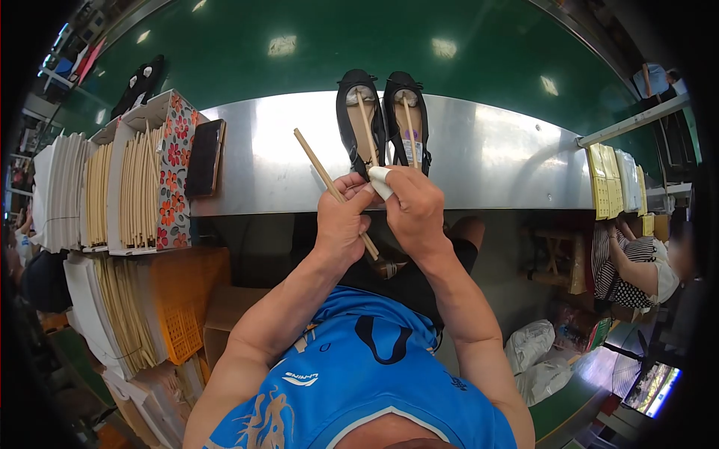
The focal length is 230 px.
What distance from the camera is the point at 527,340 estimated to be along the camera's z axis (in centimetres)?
96.3

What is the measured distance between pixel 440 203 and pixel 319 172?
0.172m

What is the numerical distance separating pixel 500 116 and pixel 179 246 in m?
0.737

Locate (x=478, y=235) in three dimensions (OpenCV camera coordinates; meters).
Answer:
(0.382, 0.046, 0.654)

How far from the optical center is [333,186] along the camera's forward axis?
33.5cm

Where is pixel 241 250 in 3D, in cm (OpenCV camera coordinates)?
(-64.0, 16.5, 116.0)

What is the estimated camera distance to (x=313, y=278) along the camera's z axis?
0.994 ft

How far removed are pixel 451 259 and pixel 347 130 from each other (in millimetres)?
264

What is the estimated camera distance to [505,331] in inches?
45.78

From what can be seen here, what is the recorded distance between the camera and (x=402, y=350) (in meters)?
0.324

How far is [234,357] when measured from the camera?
0.237 meters

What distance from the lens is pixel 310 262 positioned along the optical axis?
1.002 ft

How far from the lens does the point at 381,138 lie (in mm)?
372

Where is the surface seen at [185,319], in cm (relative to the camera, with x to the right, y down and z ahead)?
(-68.5, 39.3, 66.4)

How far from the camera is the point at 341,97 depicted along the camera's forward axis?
37.5 cm
